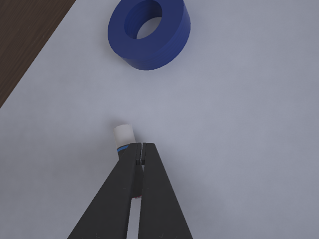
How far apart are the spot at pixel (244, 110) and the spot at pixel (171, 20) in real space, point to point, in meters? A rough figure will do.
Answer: 0.08 m
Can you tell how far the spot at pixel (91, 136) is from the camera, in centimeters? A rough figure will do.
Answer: 16 cm
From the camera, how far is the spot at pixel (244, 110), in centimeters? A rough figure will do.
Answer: 12 cm
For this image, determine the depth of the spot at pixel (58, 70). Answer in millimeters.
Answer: 197 mm
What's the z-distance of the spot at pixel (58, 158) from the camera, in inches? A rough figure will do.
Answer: 7 in
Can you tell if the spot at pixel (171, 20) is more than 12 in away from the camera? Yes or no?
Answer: no
